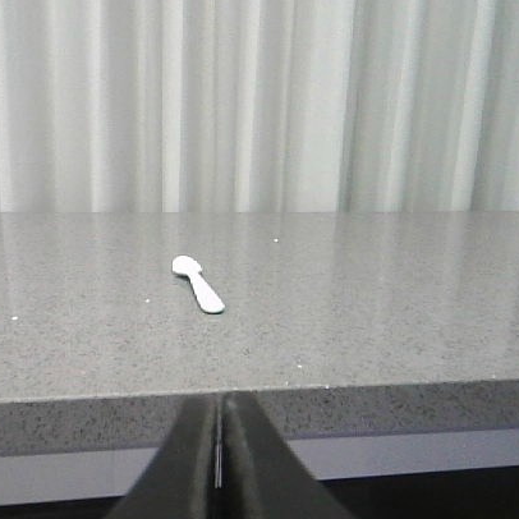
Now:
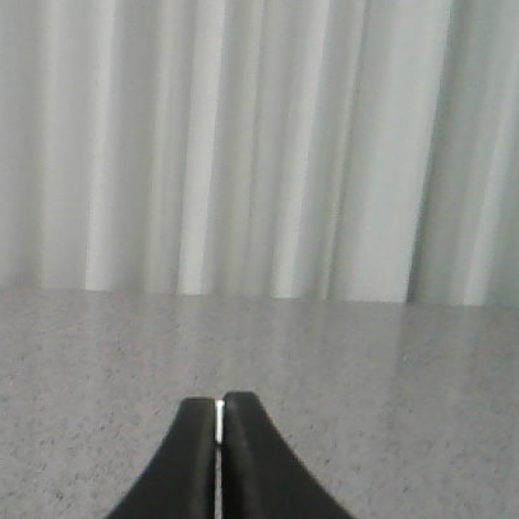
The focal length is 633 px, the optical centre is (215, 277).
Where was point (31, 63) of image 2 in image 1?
[38, 39]
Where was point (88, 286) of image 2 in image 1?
[93, 209]
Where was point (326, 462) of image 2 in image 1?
[251, 283]
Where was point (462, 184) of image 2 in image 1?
[378, 116]
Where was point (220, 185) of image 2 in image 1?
[189, 126]
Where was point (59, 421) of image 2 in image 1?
[80, 271]
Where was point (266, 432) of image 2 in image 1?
on the gripper
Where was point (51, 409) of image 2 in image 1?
[74, 267]
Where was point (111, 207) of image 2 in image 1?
[106, 147]
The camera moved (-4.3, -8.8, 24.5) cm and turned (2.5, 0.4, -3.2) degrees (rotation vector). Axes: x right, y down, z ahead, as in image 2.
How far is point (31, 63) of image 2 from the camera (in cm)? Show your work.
Same point in image 1: (38, 39)
Lens distortion: small
With the camera's turn undone = (38, 39) rotated by (-2.5, -0.4, 3.2) degrees = (49, 60)
Shift in x = 49 - 31 = 18 px
Pixels from centre = 49 - 215 = -166 px
Depth = (focal length * move right - pixels from centre * move ahead) / shift = (633 * (-4.3) - (-166) * 24.5) / 18 = (-2721.9 - (-4067)) / 18 = 1345.1 / 18 = 74.7 cm
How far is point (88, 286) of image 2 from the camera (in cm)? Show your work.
Same point in image 1: (93, 209)
Lens distortion: small
With the camera's turn undone = (93, 209) rotated by (-2.5, -0.4, 3.2) degrees = (92, 230)
Shift in y = 230 - 286 = -56 px
Pixels from centre = 230 - 277 = -47 px
Depth = (focal length * move down - pixels from centre * move ahead) / shift = (633 * (-8.8) - (-47) * 24.5) / (-56) = (-5570.4 - (-1151.5)) / (-56) = -4418.9 / (-56) = 78.9 cm
